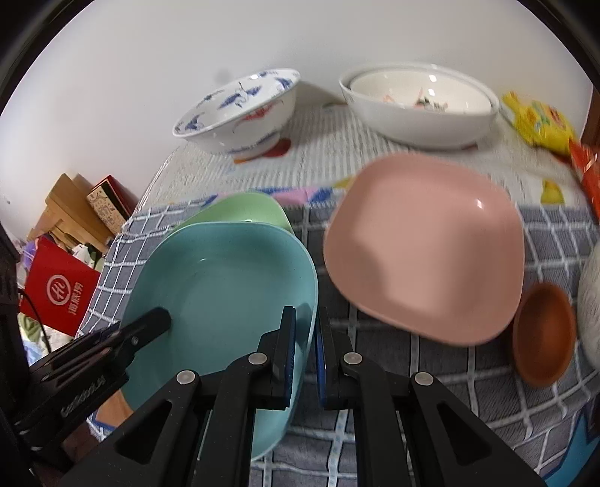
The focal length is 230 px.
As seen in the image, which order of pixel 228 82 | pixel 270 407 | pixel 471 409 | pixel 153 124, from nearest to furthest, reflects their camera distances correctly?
pixel 270 407
pixel 471 409
pixel 228 82
pixel 153 124

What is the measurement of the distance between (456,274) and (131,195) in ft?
2.522

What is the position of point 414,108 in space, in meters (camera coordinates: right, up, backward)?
(0.094, 0.125, -0.152)

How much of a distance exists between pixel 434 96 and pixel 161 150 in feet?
1.780

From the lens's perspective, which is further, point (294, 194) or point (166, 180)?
point (166, 180)

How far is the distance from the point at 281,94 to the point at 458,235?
0.706 feet

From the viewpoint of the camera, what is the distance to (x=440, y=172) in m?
0.163

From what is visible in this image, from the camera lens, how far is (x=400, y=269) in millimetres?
153

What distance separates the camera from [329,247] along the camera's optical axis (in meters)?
0.149

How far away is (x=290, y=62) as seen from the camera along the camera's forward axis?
26.6 cm

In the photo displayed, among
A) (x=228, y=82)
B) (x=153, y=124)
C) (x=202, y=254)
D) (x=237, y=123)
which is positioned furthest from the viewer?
(x=153, y=124)

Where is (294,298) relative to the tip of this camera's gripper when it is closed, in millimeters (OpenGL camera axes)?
(-7, 12, -3)

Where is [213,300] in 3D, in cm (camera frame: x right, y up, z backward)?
(-6.6, -3.3, -15.5)

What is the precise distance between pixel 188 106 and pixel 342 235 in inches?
15.76

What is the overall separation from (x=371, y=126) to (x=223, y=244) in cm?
19.4

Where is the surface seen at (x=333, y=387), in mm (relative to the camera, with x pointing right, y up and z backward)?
(9, -44, -67)

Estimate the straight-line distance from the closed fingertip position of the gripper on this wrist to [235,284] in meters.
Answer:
0.057

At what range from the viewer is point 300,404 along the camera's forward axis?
0.125 meters

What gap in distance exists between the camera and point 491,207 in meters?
0.139

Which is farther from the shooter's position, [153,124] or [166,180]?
[153,124]

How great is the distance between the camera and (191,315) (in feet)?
0.509

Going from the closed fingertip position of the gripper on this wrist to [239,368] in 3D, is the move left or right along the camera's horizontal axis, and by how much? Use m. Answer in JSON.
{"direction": "left", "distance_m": 0.024}

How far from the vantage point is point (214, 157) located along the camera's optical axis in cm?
31.3

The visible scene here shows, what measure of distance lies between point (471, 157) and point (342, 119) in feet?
0.597

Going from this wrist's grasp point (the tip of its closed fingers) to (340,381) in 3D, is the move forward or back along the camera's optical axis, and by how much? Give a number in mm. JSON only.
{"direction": "back", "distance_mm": 59}

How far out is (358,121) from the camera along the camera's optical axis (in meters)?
0.273

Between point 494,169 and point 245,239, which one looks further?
point 494,169
